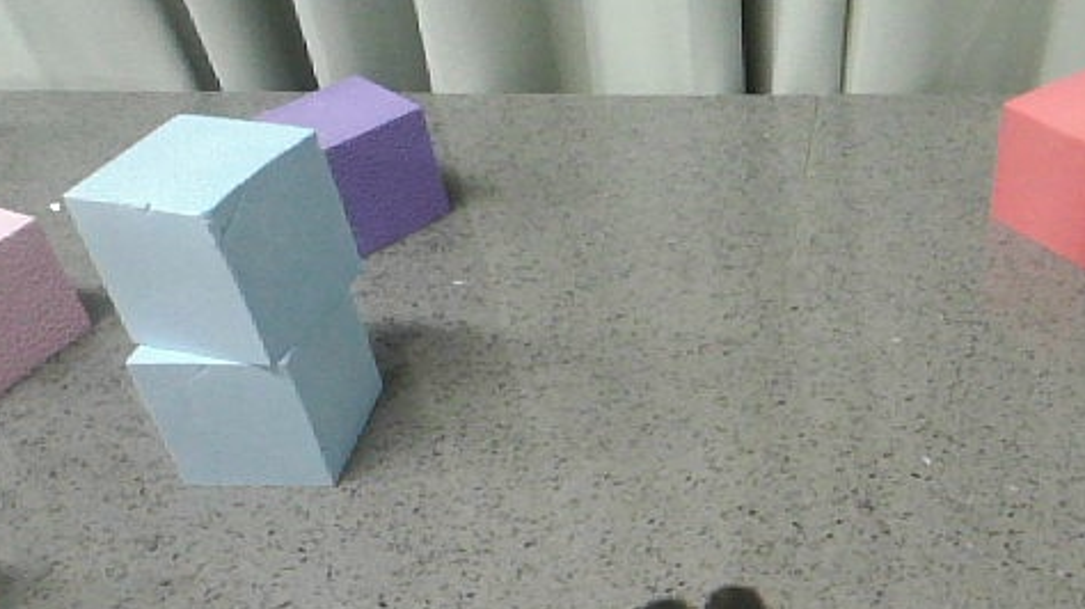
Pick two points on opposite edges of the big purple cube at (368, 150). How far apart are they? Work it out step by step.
Real size ≈ 8.1 cm
Endpoints: (323, 89), (424, 225)
Size in pixels = √((424 - 323)² + (225 - 89)²) = 169 px
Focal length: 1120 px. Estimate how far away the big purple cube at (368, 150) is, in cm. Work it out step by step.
Depth = focal length · real size / size in pixels = 1120 · 8.1 / 169 = 53.7 cm
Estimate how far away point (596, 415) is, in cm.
45.0
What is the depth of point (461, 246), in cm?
55.6
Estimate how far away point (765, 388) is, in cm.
45.6
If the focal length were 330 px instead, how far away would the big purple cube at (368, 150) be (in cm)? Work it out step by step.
Depth = focal length · real size / size in pixels = 330 · 8.1 / 169 = 15.8 cm
